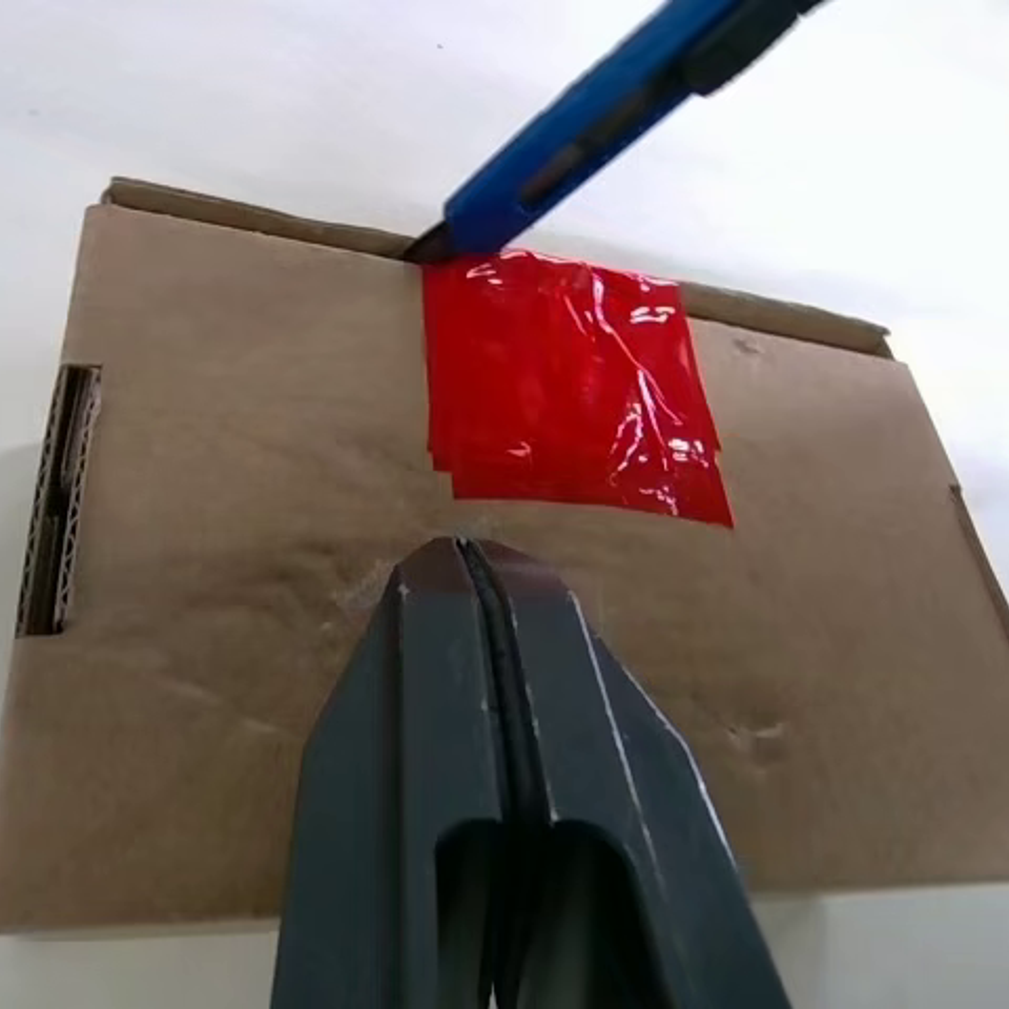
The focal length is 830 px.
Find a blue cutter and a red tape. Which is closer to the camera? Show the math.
Blue cutter: pixel (694, 43), depth ≈ 10.5 cm
Red tape: pixel (564, 387), depth ≈ 12.5 cm
Depths: 10.5 < 12.5
Closer to the camera: blue cutter
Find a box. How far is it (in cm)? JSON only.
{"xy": [238, 482], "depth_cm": 10.4}
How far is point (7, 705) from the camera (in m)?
0.087
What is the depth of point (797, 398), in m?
0.138
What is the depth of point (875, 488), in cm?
13.4
